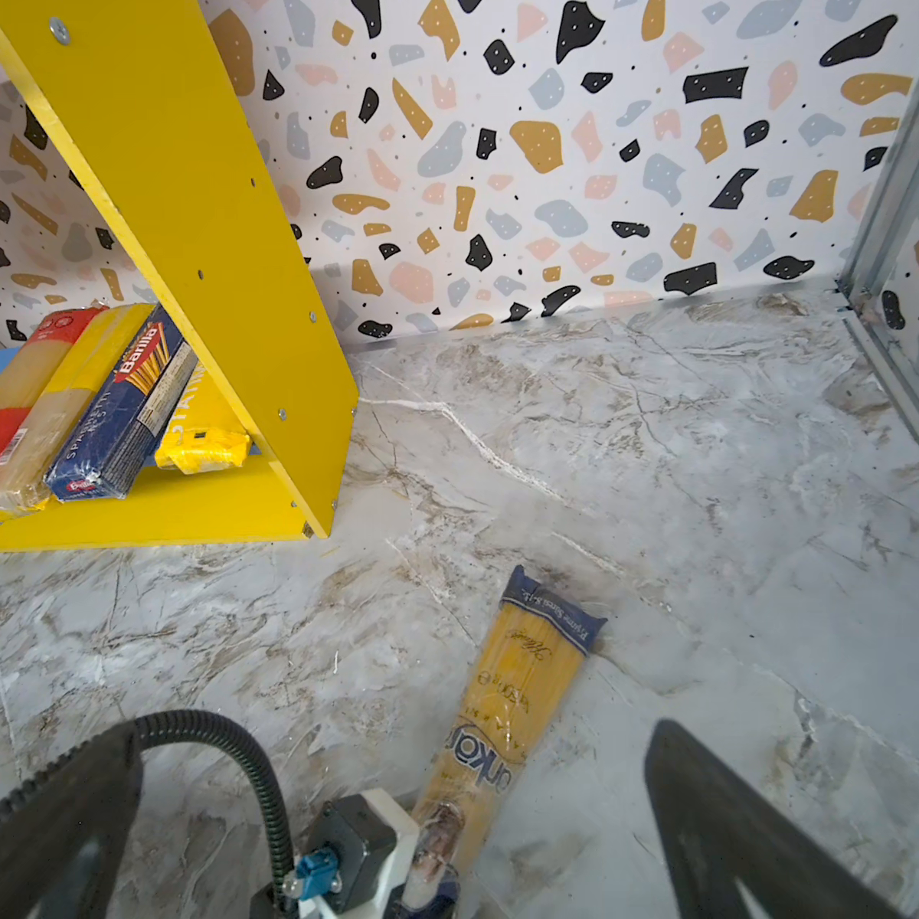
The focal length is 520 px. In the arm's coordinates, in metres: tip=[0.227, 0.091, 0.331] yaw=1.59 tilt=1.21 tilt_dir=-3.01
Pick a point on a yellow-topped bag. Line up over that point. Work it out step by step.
Yellow-topped bag: pixel (204, 442)
Going straight down, the gripper lands at: (535, 888)
Error right in the picture ≈ -0.193 m
Error up in the picture ≈ 0.252 m
Picture right, in the arm's axes = (cos(yaw), sin(yaw)) = (cos(1.59), sin(1.59)) = (-0.019, 1.000)
Picture up, in the arm's axes = (-sin(yaw), cos(yaw)) = (-1.000, -0.019)
Move = error right × picture right + error up × picture up = -0.193 × (-0.019, 1.000) + 0.252 × (-1.000, -0.019) = (-0.248, -0.198) m
New position = tip + move = (0.227, 0.091) + (-0.248, -0.198) = (-0.021, -0.107) m
Distance to move = √((-0.248)² + (-0.198)²) = 0.317 m
Lined up already (within 0.02 m)? 0.317 ≥ 0.02, so no
